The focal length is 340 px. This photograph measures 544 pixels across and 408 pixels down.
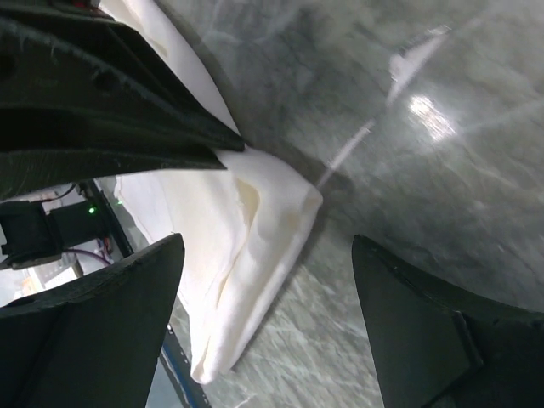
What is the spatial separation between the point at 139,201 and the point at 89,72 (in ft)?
0.902

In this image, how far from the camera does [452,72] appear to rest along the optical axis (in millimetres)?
103

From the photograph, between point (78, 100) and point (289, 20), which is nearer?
point (78, 100)

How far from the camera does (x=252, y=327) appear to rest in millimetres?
233

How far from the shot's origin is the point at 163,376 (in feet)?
1.751

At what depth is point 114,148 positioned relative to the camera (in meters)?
0.131

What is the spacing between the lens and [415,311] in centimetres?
8.1

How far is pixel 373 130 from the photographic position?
0.424 feet

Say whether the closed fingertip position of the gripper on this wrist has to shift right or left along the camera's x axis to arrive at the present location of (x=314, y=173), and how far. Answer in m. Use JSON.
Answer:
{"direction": "right", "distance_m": 0.022}

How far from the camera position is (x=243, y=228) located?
203mm

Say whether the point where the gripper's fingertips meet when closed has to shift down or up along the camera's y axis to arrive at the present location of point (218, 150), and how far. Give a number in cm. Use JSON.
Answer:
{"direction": "up", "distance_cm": 4.6}

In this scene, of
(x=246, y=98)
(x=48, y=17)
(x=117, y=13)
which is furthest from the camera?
(x=117, y=13)

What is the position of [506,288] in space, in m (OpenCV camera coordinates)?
(0.075, 0.029, 0.109)

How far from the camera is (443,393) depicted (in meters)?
0.071

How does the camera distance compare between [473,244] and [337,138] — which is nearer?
[473,244]

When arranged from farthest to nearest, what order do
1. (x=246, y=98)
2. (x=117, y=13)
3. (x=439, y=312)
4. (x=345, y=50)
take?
(x=117, y=13) > (x=246, y=98) > (x=345, y=50) > (x=439, y=312)

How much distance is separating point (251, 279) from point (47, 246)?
394 mm

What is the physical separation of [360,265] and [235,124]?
0.108m

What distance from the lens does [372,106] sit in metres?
0.127

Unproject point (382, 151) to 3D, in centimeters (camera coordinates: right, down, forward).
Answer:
(4.0, -2.0, 12.9)

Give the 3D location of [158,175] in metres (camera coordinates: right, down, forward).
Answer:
(-0.106, -0.024, 0.295)

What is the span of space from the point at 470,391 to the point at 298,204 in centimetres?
10.3

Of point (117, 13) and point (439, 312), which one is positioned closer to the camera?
point (439, 312)

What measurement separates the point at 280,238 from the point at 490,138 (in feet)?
0.334

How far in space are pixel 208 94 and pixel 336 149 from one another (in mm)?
92

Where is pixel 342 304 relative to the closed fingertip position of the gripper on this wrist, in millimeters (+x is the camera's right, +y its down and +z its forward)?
(38, 34, 22)

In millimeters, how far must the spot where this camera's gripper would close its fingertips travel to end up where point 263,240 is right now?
20
